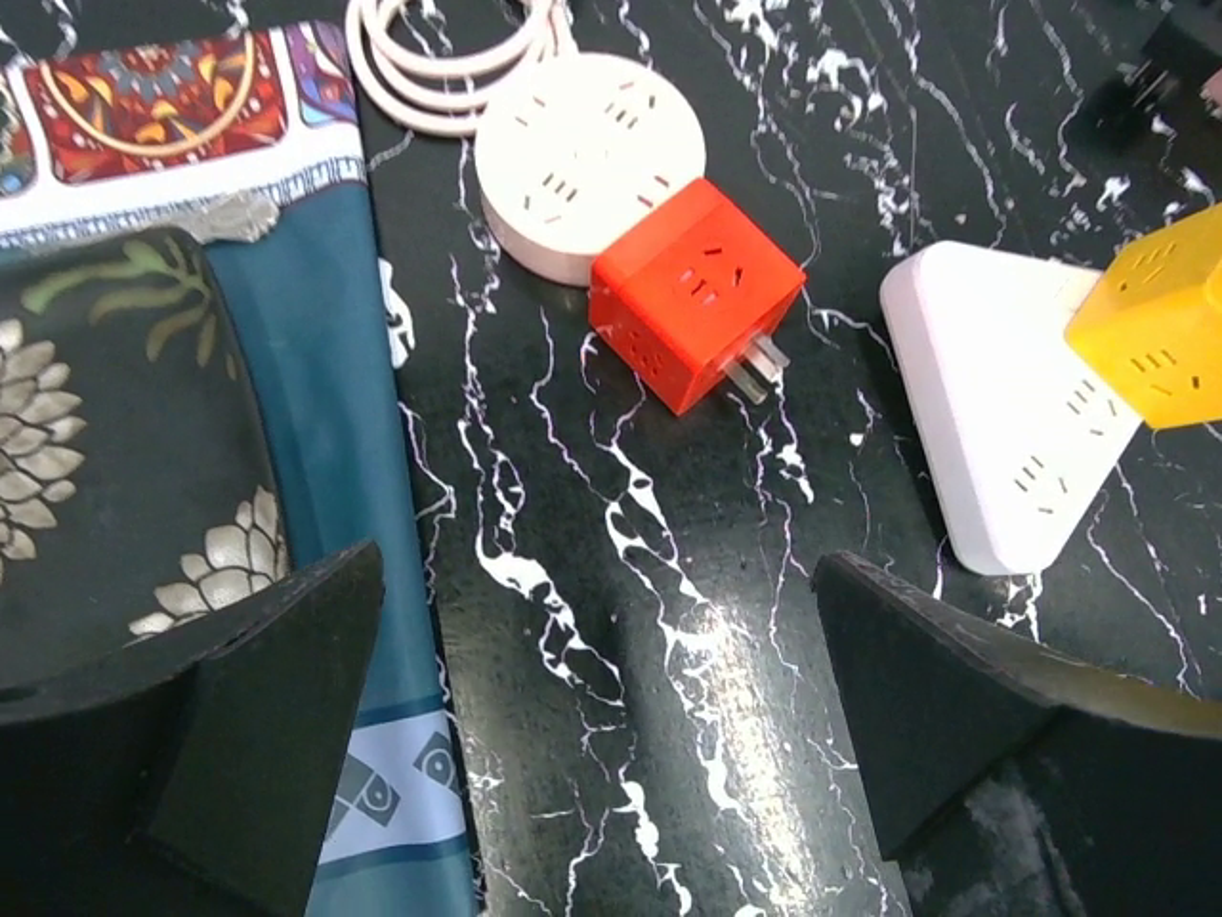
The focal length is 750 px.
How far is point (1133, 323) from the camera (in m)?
0.270
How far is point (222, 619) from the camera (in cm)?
9.9
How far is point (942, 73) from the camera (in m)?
0.374
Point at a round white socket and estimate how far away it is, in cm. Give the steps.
Pixel: (587, 138)
Edge pixels: (494, 233), (659, 76)
Apparent span = sqrt((659 - 494)^2 + (233 - 76)^2) = 228 px
Actual span: about 10.2 cm
Distance = focal length * actual span / apparent span = 750 * 10.2 / 228 = 33.6 cm
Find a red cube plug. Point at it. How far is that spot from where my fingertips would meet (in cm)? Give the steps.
Where the fingertips would meet: pixel (604, 562), depth: about 14.9 cm
Red cube plug: pixel (694, 287), depth: about 27.5 cm
Forward = object depth - fingertip depth = 27.5 - 14.9 = 12.6 cm
Right of the fingertips: about 3.2 cm
Down from the fingertips: about -8.5 cm
Straight-line distance = sqrt(forward^2 + right^2 + down^2) = sqrt(12.6^2 + 3.2^2 + (-8.5)^2) = 15.5 cm
